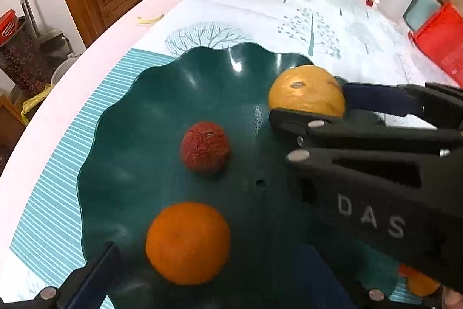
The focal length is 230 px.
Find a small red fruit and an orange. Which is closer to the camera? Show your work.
Small red fruit: pixel (206, 145), depth ≈ 13.5 cm
Orange: pixel (189, 235), depth ≈ 10.8 cm
Compare the depths: 10.8 < 13.5
Closer: orange
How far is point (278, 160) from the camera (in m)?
0.160
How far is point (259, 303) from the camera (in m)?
0.127
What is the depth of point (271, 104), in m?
0.144
